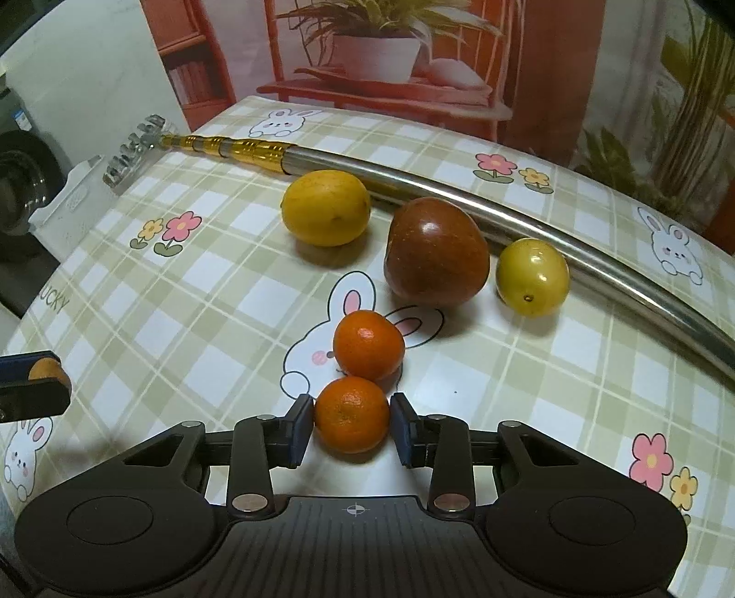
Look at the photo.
- more distant: the orange located at (350, 410) or the big lemon located at (325, 206): the big lemon
- grip width for the big lemon located at (325, 206): 6cm
